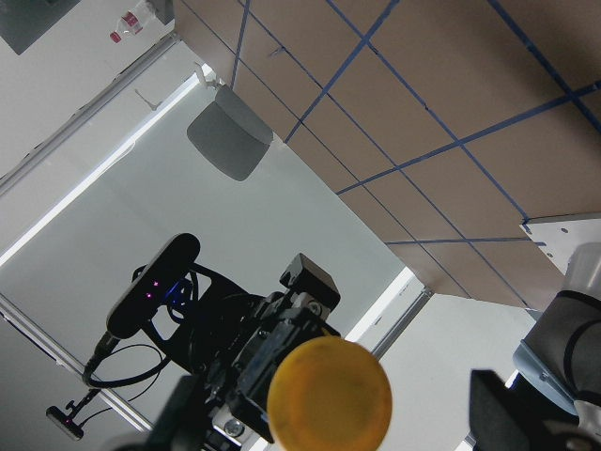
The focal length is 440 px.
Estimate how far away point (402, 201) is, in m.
1.123
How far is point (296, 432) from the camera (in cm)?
18.0
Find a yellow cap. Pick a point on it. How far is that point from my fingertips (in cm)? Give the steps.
Where the fingertips would meet: pixel (334, 384), depth ≈ 16.0 cm
Yellow cap: pixel (331, 396), depth ≈ 18.4 cm
Forward = object depth - fingertip depth = 18.4 - 16.0 = 2.4 cm
Right of the fingertips ≈ 0.0 cm
Down from the fingertips ≈ 1.4 cm
Distance = √(forward² + right² + down²) = √(2.4² + 0.0² + 1.4²) = 2.8 cm
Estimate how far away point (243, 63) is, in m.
1.135
